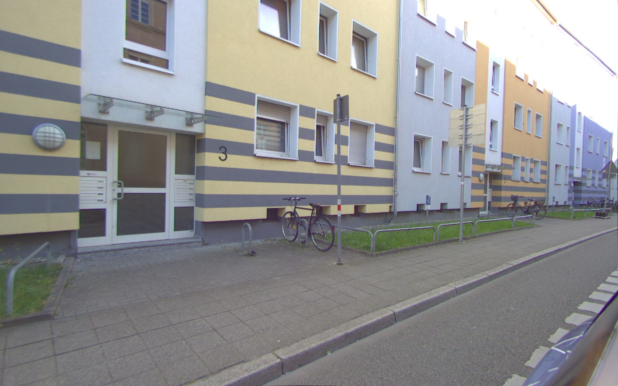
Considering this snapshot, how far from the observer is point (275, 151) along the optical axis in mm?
8101

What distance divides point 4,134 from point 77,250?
6.31ft

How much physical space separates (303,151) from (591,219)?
1602 centimetres

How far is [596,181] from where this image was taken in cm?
2653

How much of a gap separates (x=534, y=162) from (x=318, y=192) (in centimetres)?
1711

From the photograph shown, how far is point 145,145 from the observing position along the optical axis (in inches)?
303

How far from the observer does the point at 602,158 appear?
89.9ft

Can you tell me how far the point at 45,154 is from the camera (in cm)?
483

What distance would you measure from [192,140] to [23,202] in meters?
3.01

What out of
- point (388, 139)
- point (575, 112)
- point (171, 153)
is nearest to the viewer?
point (171, 153)

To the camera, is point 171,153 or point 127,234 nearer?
point 127,234

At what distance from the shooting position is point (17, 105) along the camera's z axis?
15.2ft

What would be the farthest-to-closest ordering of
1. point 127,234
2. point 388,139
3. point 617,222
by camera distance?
point 617,222, point 388,139, point 127,234

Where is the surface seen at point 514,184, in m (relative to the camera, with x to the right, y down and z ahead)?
(11.43, -0.25, 17.42)

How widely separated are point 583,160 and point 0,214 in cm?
3319

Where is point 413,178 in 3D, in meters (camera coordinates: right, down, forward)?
(3.97, -0.40, 11.66)

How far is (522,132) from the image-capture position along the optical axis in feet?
58.6

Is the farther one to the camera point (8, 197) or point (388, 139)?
point (388, 139)

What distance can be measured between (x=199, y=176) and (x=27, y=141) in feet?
9.10

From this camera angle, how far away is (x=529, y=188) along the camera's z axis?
18.8 meters

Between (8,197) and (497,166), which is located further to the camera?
(497,166)

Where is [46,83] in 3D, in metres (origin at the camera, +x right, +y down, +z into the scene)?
(-3.90, -1.54, 4.82)

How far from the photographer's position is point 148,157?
8.11 m
